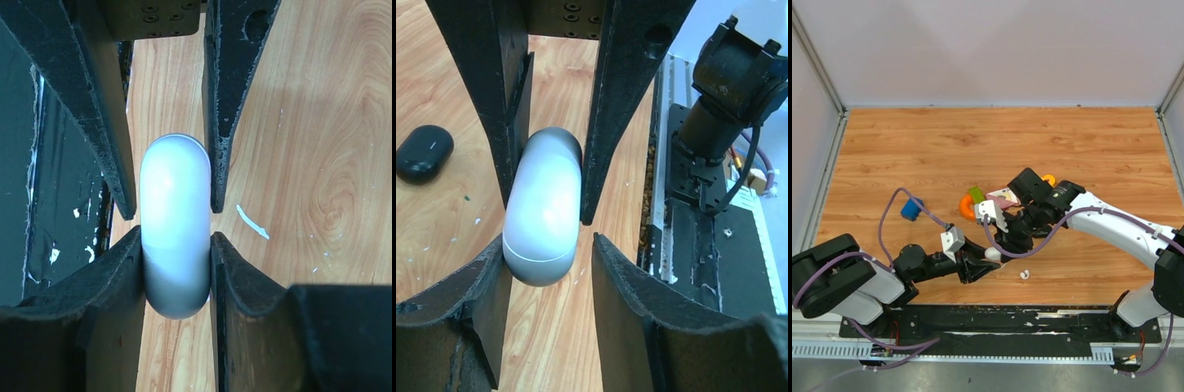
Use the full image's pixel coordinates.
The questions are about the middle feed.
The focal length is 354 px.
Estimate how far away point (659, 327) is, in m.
0.06
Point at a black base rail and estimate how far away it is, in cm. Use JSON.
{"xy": [702, 246], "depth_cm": 33.4}
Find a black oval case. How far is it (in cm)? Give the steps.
Position in the image: (424, 153)
Edges: (404, 141), (441, 166)
Span in pixels = sqrt((441 - 404)^2 + (166 - 141)^2) = 45 px
Physical span: about 3.9 cm
Distance = focal length * physical span / span in pixels = 354 * 3.9 / 45 = 30.7 cm
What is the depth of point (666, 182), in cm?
39.0
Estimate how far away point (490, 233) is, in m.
0.28
